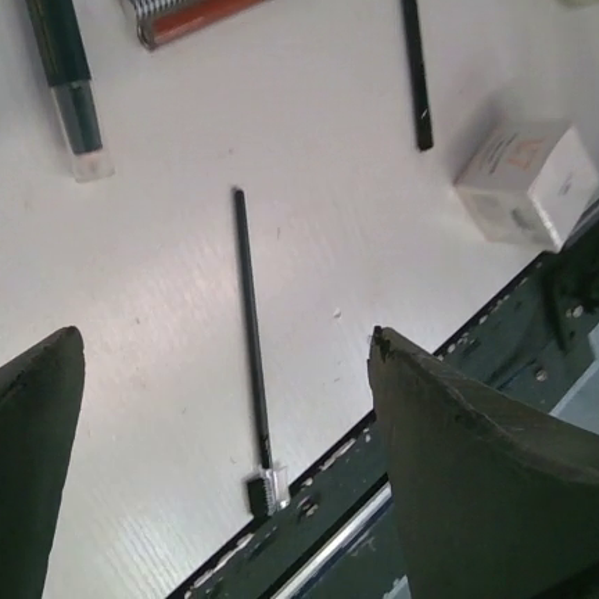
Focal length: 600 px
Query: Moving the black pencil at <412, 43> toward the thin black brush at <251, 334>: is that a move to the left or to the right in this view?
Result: left
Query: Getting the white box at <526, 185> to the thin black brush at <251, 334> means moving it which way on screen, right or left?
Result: left
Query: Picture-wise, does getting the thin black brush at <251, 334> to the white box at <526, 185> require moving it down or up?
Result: up
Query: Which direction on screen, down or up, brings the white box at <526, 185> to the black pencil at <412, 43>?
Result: up
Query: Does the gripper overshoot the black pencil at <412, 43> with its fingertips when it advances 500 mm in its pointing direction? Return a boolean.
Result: True
